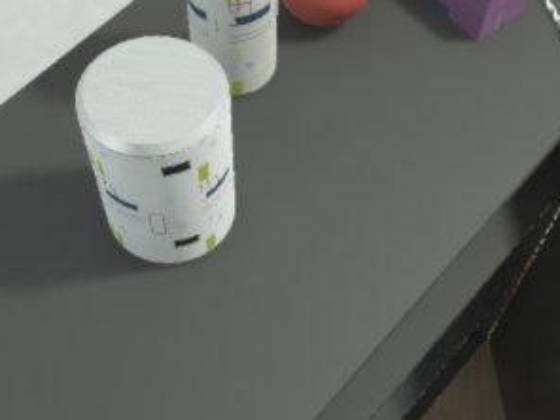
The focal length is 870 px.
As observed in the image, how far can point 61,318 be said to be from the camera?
0.473m

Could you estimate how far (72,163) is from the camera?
0.529m

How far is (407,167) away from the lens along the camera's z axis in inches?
20.92

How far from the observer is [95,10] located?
8.346 feet

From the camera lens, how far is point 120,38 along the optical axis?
22.97 inches

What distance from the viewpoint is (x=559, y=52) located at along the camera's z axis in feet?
1.912

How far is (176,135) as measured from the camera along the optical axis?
1.325ft

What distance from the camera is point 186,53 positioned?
1.412 feet

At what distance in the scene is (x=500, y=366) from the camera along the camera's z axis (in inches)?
39.55
